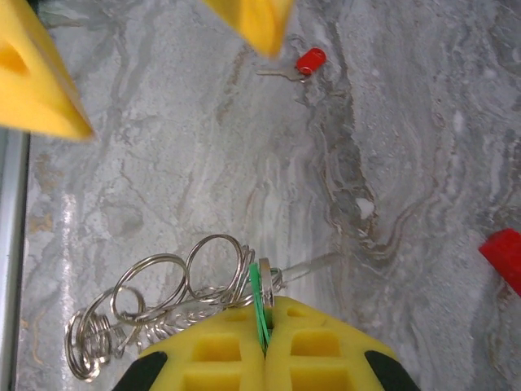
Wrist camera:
Input: To push the red studded block at (501, 248) off the nearer of the photo's left and right edges, which side of it do I poke, right or left?
1. right 2. left
Output: 2
Input: To line the red studded block at (501, 248) up horizontally with the red key at (313, 59) in the image, which way should it not slide, right or left?
1. left 2. right
Output: 2
Input: If you swept your eyes down from the top edge of the picture, which of the red studded block at (501, 248) or the red key at (313, 59) would you come to first?
1. the red studded block 2. the red key
Output: 2
